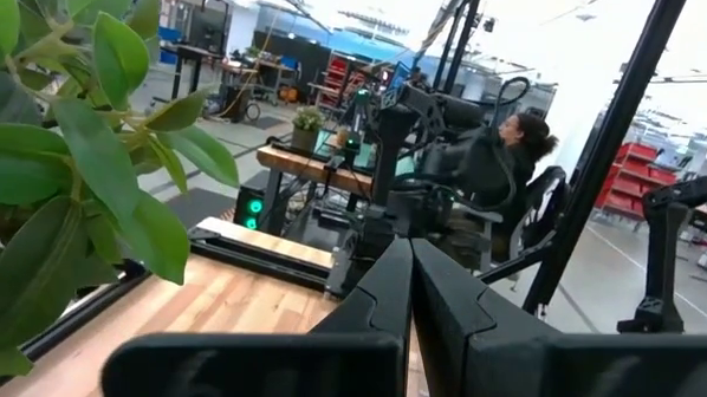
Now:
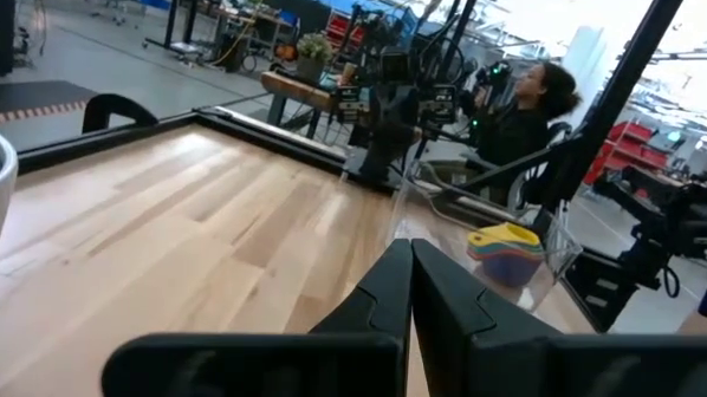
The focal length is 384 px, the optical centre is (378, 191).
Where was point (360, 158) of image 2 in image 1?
[342, 270]
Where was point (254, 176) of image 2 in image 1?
[238, 315]
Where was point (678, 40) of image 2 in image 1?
[672, 63]
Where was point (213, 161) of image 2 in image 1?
[198, 304]
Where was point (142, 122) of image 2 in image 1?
[131, 273]
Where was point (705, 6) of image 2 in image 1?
[695, 25]
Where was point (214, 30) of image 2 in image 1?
[218, 82]
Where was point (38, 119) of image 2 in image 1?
hidden
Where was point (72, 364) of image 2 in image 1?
out of view
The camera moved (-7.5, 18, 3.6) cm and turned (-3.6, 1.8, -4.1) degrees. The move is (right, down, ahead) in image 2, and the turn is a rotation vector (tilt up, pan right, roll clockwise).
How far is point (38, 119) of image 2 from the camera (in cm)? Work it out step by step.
Same point in image 1: hidden, so can't triangulate
Depth by eye ≈ 243.6 cm
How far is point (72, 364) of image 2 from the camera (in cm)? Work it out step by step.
Same point in image 1: out of view, so can't triangulate
Depth by eye ≈ 24.2 cm
